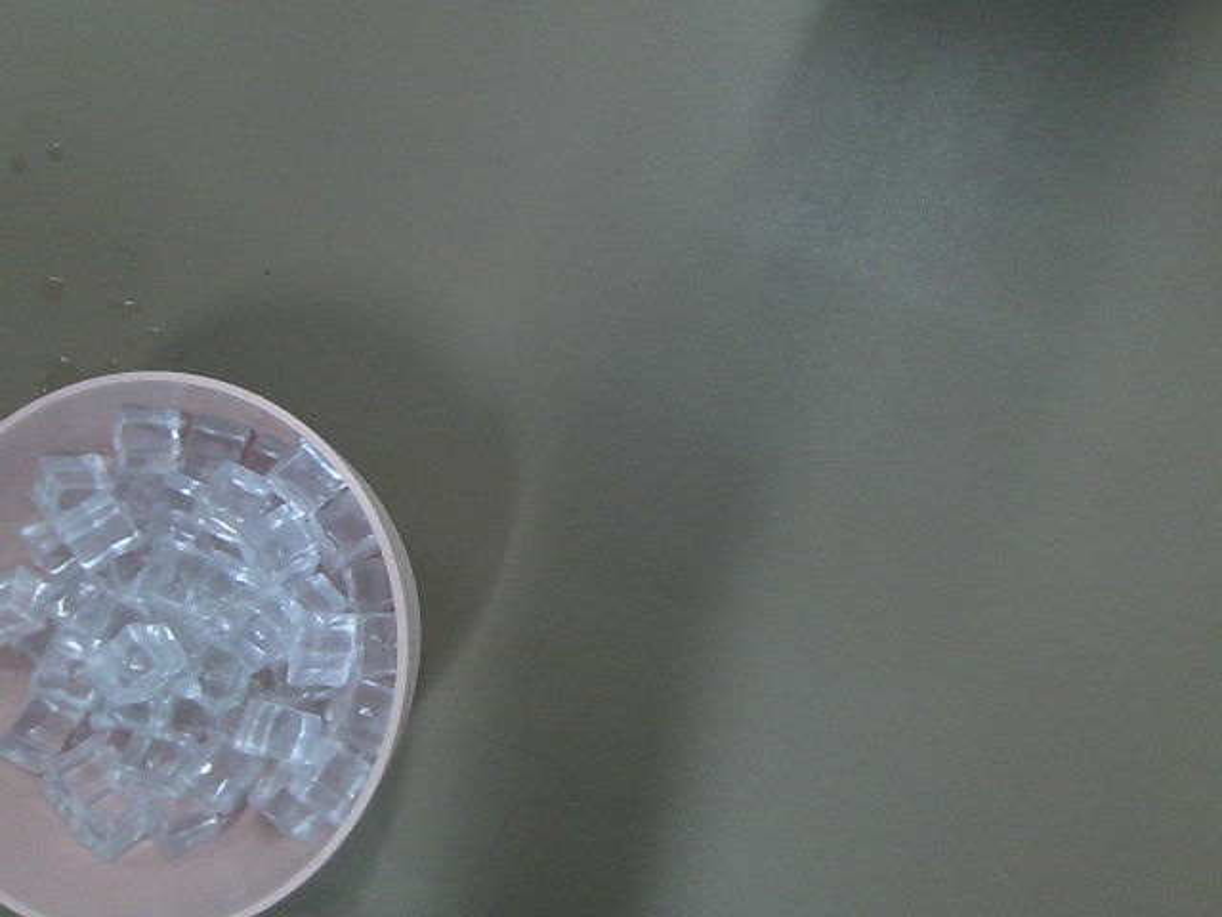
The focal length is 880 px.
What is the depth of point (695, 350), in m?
0.395
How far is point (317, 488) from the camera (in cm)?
33.0
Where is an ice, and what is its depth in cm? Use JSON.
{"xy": [302, 476], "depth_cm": 32.9}
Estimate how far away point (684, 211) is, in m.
0.401
